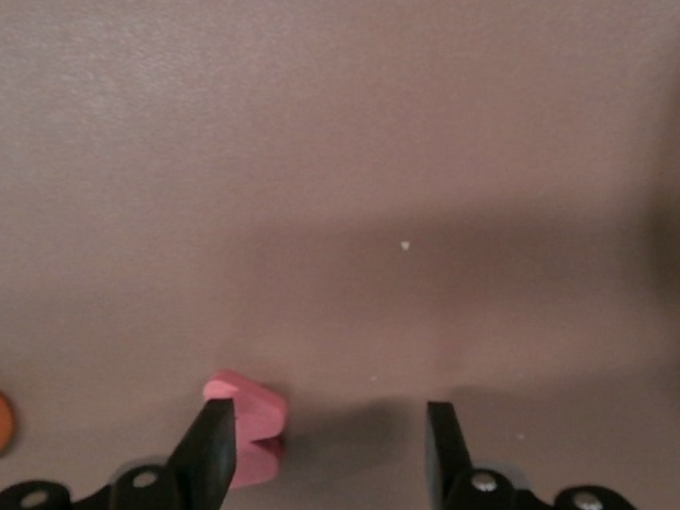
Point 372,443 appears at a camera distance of 0.17 m.
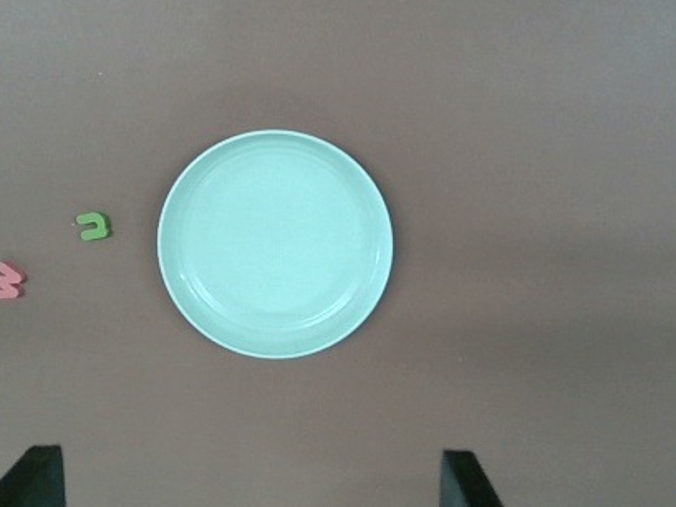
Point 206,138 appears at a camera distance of 0.54 m.
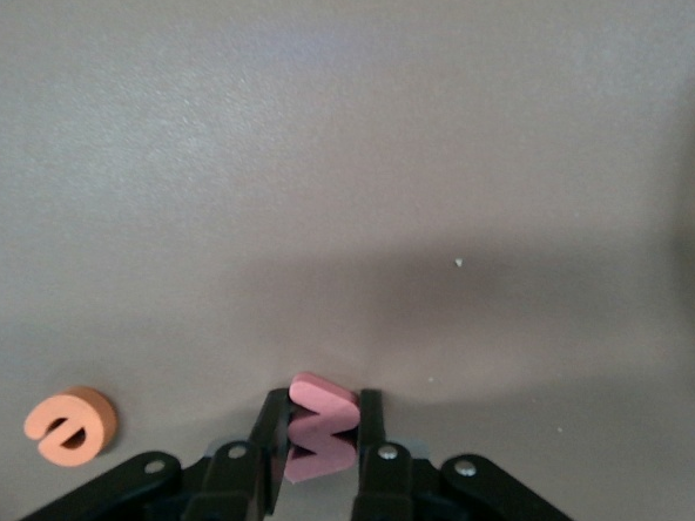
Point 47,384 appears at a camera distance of 0.16 m.
